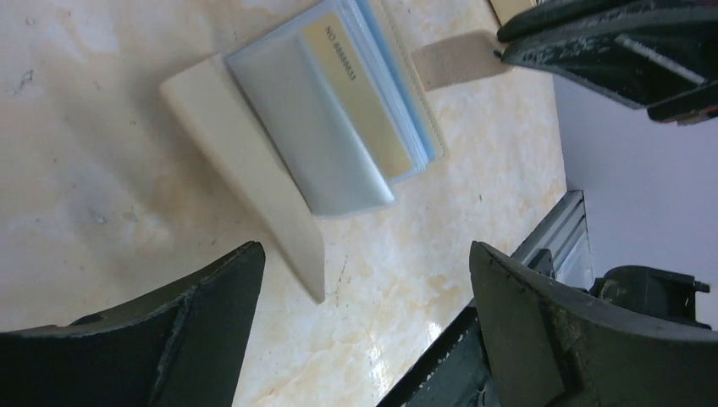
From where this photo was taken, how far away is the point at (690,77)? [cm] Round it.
approximately 14 cm
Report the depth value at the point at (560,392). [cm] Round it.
approximately 8 cm
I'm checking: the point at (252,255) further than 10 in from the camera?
no
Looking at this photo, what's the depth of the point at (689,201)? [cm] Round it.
approximately 54 cm
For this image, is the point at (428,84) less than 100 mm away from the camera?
no
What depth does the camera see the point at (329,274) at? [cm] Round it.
approximately 22 cm
